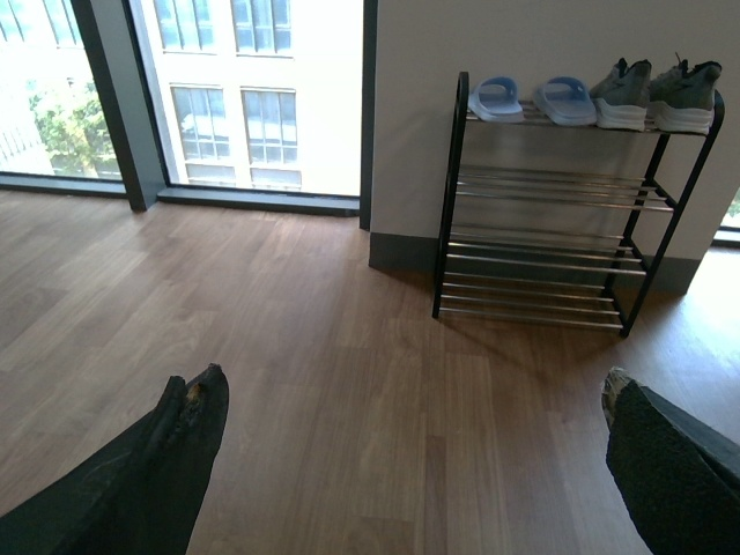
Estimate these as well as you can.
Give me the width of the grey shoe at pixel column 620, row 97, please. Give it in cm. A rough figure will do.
Somewhere near 11 centimeters.
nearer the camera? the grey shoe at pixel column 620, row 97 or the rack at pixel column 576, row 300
The closer one is the grey shoe.
